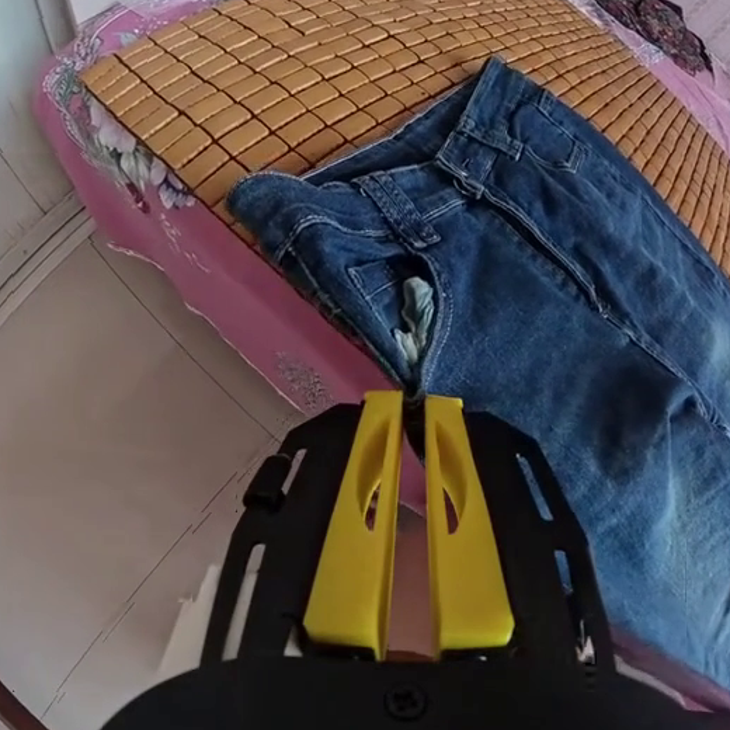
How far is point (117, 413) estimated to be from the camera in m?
0.74

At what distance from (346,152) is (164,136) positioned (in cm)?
16.4

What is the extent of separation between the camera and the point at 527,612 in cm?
5.7

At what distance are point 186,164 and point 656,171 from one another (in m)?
0.61

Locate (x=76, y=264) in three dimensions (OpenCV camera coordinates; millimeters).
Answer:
(-698, -245, 804)

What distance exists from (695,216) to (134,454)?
108.9cm

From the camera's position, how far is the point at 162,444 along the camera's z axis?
0.75m

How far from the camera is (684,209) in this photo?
0.43 metres

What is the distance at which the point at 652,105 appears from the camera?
20.32 inches

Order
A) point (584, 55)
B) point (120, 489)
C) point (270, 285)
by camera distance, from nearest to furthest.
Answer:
point (270, 285) → point (584, 55) → point (120, 489)

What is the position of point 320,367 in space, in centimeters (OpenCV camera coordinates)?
(-3.8, 0.2, 33.5)

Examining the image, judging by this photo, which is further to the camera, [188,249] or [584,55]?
[584,55]

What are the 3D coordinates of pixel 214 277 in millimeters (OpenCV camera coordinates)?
(-147, -85, 367)

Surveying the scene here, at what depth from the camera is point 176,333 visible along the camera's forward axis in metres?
0.81

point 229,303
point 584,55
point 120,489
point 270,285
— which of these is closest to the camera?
point 270,285

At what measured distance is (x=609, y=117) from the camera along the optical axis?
45.1 centimetres

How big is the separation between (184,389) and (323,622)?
0.81m

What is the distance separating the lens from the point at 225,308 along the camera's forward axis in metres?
0.44

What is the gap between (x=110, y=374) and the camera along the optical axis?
761 millimetres

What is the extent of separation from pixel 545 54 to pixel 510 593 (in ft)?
2.32

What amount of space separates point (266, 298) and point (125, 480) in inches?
25.20

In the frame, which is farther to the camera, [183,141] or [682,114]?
[682,114]

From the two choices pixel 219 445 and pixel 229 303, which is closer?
pixel 229 303
